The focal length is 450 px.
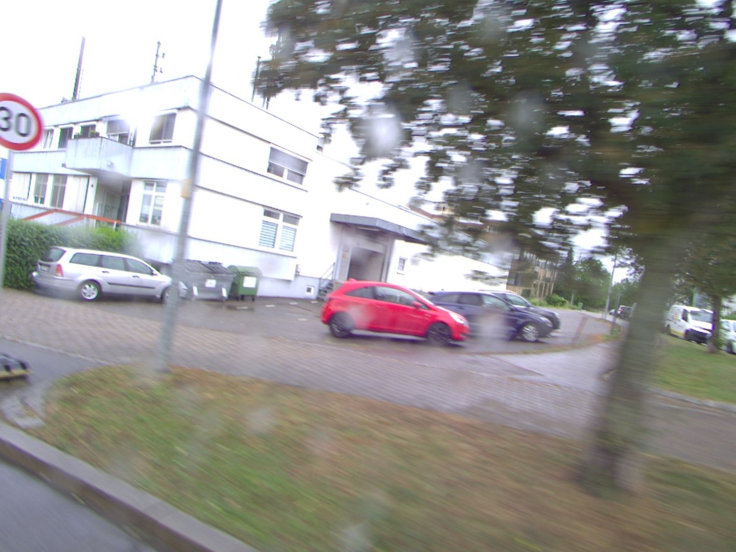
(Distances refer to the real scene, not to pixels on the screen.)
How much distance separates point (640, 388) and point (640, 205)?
1.34 m

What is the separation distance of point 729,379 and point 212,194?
1826 centimetres

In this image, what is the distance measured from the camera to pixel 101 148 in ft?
64.2

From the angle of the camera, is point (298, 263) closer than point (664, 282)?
No

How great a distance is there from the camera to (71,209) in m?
24.9

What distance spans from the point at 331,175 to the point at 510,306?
11.3 meters

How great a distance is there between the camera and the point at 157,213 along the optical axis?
21.5 m

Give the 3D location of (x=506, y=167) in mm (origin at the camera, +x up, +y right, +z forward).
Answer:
(721, 956, 3151)

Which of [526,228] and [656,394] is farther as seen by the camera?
[526,228]

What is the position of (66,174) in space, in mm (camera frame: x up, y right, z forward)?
(5415, -16669, 25496)

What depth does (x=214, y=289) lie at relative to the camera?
18.2 metres

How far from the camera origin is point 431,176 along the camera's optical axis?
5.13 m

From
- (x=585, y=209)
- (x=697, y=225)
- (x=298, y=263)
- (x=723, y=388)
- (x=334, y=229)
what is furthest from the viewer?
(x=334, y=229)

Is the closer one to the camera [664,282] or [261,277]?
[664,282]

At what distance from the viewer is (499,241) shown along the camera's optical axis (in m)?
4.76

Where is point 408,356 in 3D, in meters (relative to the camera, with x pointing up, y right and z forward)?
(-1.58, 0.83, 9.18)

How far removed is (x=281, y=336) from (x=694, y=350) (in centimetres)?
1475

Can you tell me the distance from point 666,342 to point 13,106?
658cm

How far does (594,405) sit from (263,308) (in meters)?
14.0

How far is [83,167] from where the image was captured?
2051cm

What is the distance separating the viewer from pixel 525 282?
476 cm

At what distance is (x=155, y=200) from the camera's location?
19.4m

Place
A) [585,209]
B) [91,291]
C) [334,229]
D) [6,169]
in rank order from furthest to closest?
1. [6,169]
2. [334,229]
3. [91,291]
4. [585,209]
